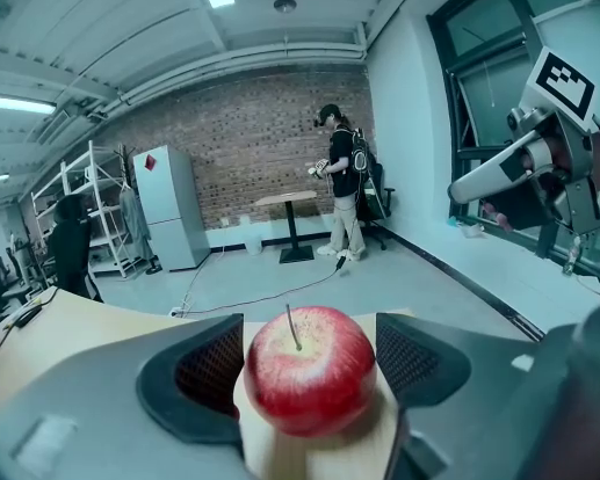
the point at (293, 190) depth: 237.0 centimeters
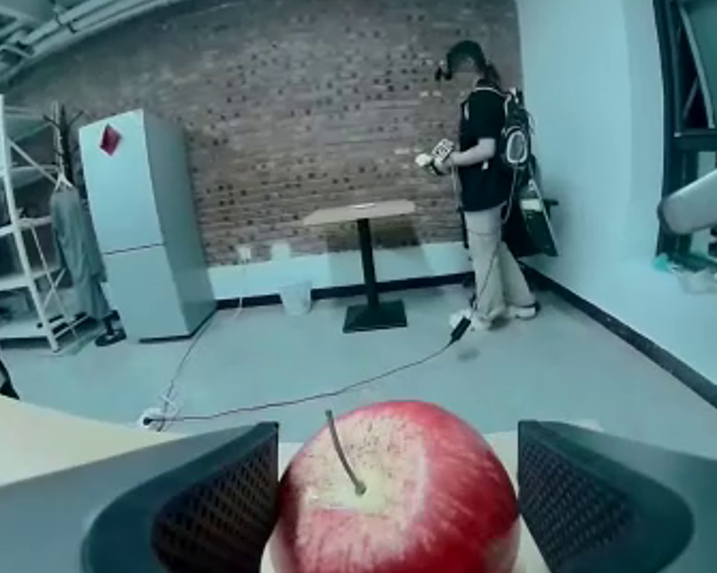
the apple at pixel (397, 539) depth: 6.2 centimeters
